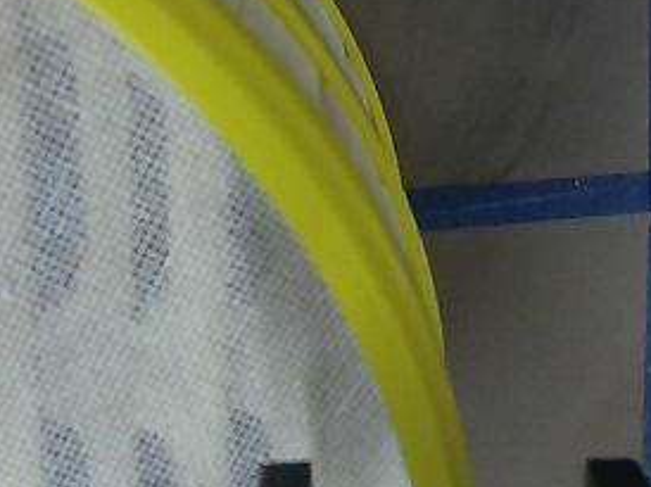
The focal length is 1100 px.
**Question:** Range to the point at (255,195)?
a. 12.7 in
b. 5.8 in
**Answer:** b

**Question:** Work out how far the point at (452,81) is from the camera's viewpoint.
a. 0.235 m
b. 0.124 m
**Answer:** a

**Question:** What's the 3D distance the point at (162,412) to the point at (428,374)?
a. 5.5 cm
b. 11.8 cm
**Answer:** a

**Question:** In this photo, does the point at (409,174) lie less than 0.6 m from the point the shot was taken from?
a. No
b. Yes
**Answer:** b

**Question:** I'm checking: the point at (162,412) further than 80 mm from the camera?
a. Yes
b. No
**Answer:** a

